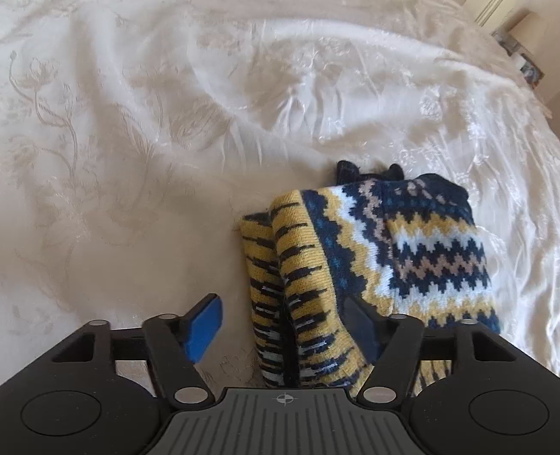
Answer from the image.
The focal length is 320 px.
Which is closer: the cream bedspread near (159, 114), the point at (91, 207)?
Answer: The point at (91, 207) sits closer.
I want to know how far the point at (219, 38) is from the camera. Roughly is fine.
Answer: 34 cm.
Find the distance between the point at (380, 63) and the camera. Roughly is fine.
Answer: Maybe 45 cm.
What's the z-distance of the point at (308, 27) from the camera? Roughly is fine.
Answer: Its depth is about 42 cm.
If I drew a straight line from the cream bedspread near (159, 114) to the point at (308, 27), how long would it be? Roughly is fine.
Answer: Roughly 31 cm in a straight line.
